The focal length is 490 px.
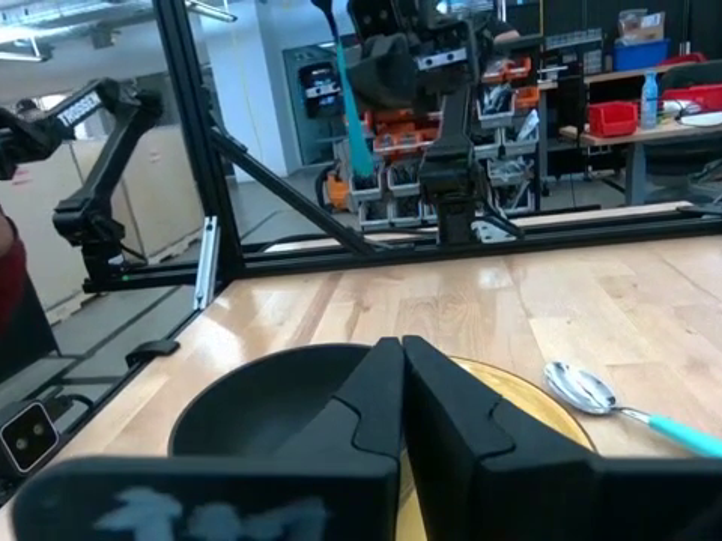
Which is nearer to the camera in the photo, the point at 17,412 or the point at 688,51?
the point at 17,412

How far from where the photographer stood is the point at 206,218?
742mm

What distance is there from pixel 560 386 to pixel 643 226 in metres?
0.424

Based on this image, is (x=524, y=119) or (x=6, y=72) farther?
(x=6, y=72)

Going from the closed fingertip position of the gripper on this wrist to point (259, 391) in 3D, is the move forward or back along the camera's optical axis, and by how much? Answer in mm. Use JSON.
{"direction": "forward", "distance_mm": 220}

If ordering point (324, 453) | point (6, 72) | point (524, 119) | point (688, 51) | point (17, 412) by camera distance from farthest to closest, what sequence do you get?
point (6, 72)
point (688, 51)
point (524, 119)
point (17, 412)
point (324, 453)

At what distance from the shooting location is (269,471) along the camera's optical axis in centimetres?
3.5

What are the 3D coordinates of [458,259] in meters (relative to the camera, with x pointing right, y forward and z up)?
(0.143, 0.722, 0.017)

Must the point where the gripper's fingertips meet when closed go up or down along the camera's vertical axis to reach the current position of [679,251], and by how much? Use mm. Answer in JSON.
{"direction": "up", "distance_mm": 43}

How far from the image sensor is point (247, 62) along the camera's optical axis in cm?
493.1

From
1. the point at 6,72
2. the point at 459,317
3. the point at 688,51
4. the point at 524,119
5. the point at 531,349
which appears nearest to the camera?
the point at 531,349

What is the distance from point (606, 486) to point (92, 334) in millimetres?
3261

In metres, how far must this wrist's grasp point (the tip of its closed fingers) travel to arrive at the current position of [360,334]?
0.436

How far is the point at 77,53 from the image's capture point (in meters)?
4.316

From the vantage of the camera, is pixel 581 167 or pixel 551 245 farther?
pixel 581 167

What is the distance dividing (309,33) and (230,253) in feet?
15.587

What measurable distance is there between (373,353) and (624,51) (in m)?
4.317

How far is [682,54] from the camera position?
3587mm

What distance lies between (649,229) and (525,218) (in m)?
0.201

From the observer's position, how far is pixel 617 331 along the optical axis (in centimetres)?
47.0

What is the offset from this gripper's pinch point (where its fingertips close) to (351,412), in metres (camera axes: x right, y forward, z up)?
(-0.009, -0.040, -0.001)

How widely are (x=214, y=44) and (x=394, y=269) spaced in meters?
4.997

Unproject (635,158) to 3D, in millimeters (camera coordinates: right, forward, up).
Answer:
(1424, 2541, 582)

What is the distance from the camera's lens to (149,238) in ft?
11.701

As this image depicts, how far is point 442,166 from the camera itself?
0.684 m

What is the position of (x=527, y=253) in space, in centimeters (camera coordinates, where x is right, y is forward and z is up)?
(23.9, 70.4, 2.5)

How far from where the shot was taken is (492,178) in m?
2.235
